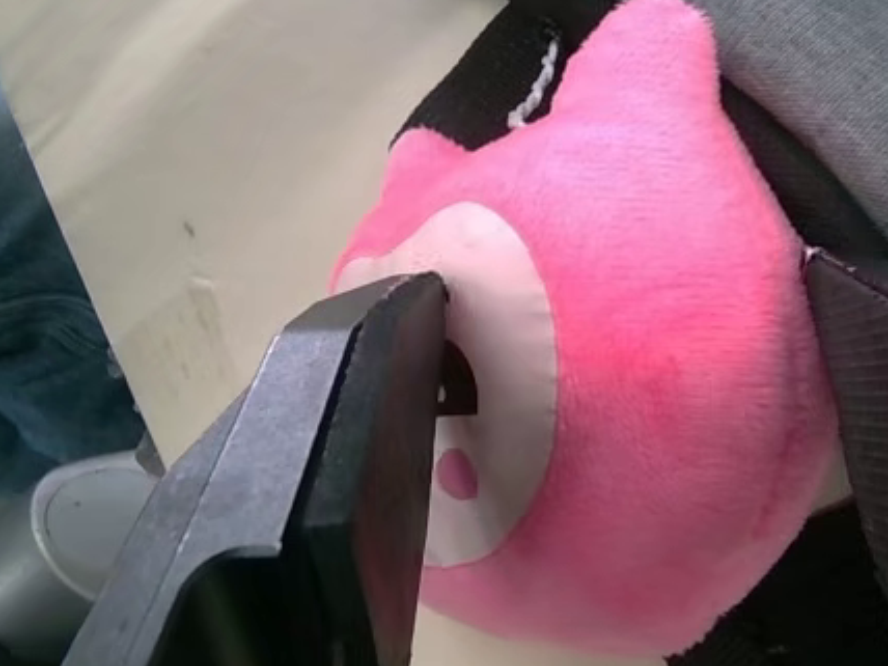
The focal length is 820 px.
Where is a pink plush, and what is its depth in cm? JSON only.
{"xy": [640, 457], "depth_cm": 8.9}
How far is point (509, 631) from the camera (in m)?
0.104
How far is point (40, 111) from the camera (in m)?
0.254
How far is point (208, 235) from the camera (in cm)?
21.2
